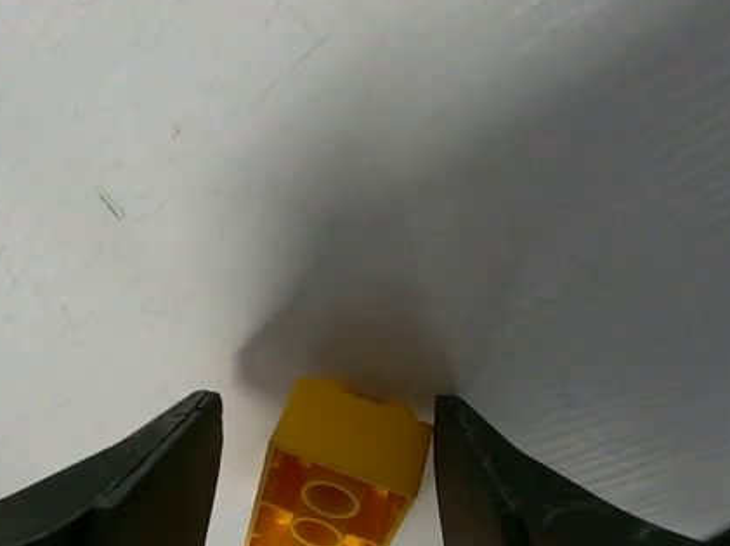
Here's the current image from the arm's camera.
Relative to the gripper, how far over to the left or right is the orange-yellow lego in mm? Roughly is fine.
Right: 5 millimeters.
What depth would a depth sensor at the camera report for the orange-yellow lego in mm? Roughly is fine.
~137 millimeters.
